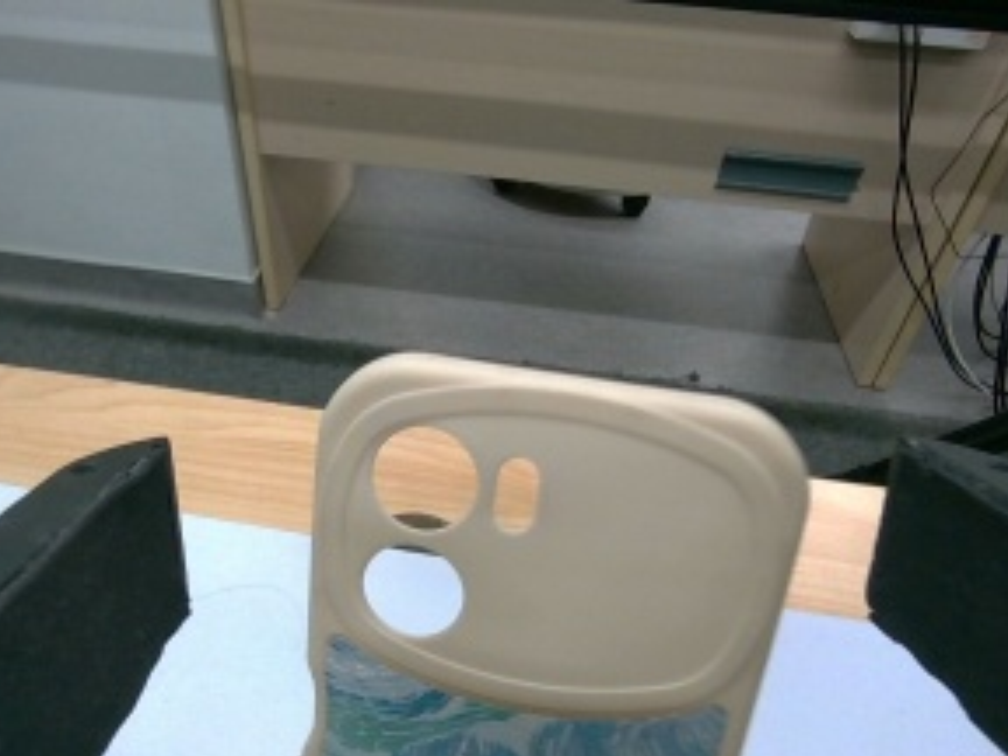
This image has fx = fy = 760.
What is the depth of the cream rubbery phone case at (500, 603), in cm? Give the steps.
Physical span ≈ 8.0 cm
Edges: (311, 594), (776, 617)
Apparent span = √((776 − 311)² + (617 − 594)²) = 466 px
Distance = focal length × physical span ÷ apparent span = 760 × 8.0 ÷ 466 = 13.0 cm
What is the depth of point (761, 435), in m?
0.119
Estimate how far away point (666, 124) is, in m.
1.186
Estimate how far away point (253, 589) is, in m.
0.282
